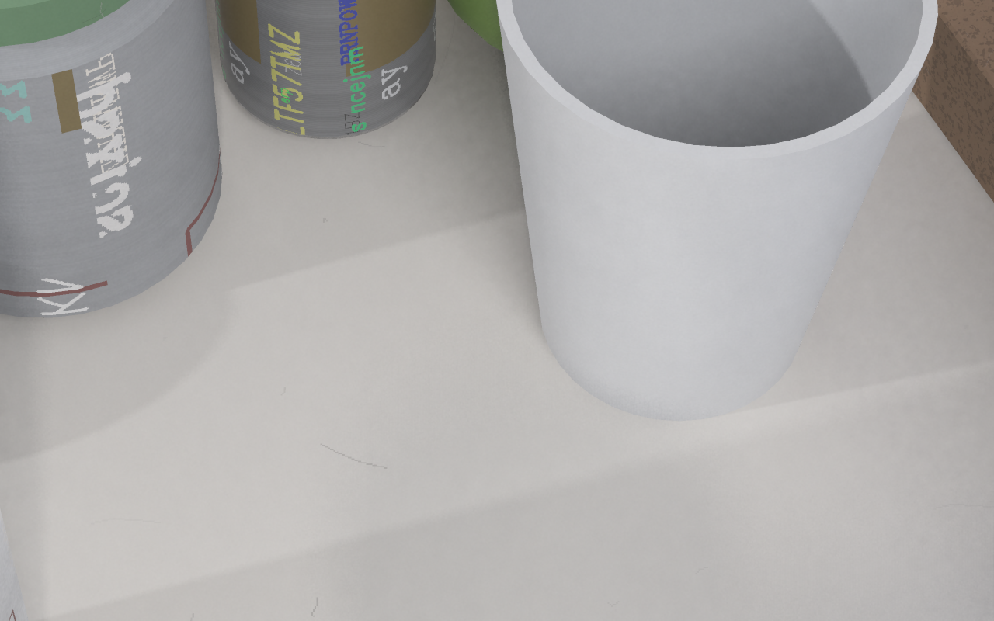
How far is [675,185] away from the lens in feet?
1.650

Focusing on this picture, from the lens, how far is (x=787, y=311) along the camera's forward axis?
0.559m

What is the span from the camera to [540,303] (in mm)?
591

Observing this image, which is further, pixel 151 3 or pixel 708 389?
pixel 708 389

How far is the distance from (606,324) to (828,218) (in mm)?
59

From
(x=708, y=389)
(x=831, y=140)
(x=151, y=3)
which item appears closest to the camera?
(x=831, y=140)

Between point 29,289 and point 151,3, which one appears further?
point 29,289

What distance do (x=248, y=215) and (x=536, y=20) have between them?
0.350 ft

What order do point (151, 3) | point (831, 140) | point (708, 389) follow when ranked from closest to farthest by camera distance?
point (831, 140), point (151, 3), point (708, 389)

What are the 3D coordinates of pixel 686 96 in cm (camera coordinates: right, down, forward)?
(4.3, -4.9, 59.6)

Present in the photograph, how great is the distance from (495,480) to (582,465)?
20 mm

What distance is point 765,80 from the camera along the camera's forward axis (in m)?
0.585

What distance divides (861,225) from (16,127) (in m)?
0.206

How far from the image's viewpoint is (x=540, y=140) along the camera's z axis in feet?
1.709

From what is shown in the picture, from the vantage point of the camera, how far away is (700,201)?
50.7cm

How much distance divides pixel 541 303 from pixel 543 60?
6.0cm

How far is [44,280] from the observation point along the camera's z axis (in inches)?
23.00

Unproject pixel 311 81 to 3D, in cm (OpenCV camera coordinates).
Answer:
(-4.4, -5.4, 61.4)

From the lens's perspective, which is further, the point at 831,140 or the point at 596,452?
the point at 596,452

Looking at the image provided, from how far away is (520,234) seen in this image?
621 mm

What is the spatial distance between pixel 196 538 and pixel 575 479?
0.085 metres

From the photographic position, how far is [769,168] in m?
0.497

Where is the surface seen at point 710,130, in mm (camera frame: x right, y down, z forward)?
(49, -42, 602)
